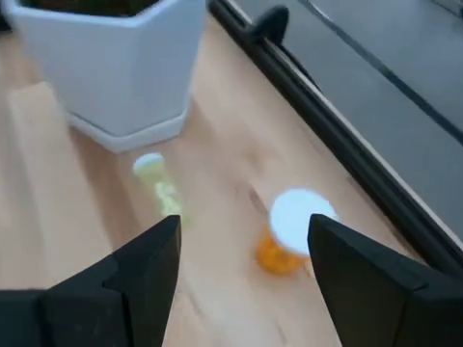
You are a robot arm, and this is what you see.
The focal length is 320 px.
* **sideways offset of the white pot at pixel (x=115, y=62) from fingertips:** 80 millimetres left
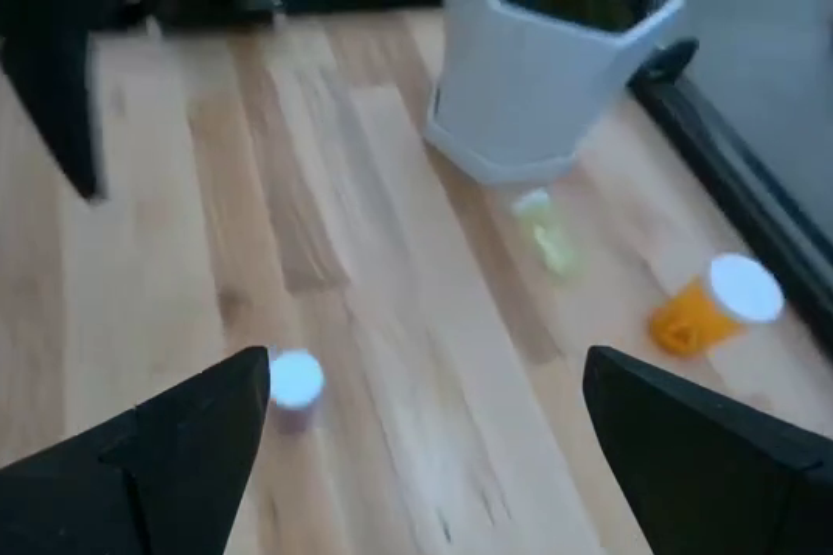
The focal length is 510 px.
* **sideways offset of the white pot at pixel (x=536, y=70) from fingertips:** 81 millimetres right
